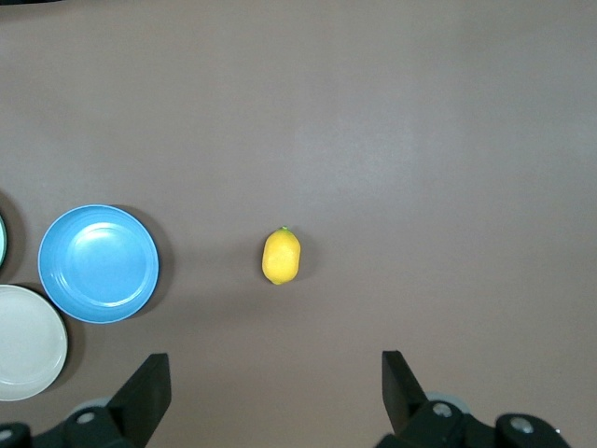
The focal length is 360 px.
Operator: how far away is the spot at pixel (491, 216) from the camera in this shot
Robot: About 60.4 cm
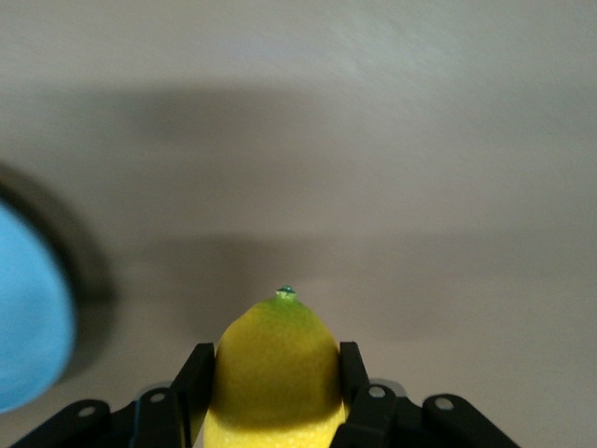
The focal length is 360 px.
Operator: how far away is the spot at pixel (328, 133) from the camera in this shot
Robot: About 22.1 cm
